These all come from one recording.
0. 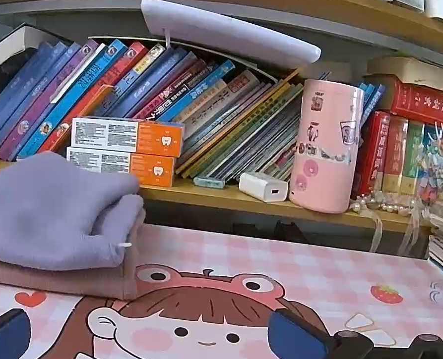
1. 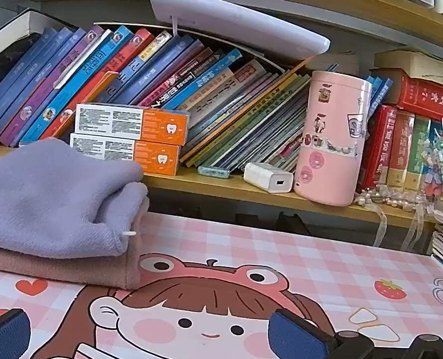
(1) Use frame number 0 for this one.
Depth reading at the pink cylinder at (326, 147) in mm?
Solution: 455 mm
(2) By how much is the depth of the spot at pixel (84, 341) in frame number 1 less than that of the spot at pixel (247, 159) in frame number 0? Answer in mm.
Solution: 331 mm
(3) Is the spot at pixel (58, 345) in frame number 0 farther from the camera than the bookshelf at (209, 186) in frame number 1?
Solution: No
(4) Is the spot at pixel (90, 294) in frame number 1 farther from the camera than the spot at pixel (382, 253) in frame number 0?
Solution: No
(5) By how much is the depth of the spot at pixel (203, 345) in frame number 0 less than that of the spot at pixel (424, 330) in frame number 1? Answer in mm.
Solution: 45 mm
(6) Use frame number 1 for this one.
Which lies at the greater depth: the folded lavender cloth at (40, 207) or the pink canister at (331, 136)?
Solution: The pink canister
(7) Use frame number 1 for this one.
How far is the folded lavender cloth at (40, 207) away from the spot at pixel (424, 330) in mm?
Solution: 360 mm
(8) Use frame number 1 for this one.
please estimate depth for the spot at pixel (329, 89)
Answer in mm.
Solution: 444 mm
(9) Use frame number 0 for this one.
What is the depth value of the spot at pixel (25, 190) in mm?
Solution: 342 mm
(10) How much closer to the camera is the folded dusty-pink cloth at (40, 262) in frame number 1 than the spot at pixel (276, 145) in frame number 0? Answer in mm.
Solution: 281 mm
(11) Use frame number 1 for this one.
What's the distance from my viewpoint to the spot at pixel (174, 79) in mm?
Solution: 504 mm
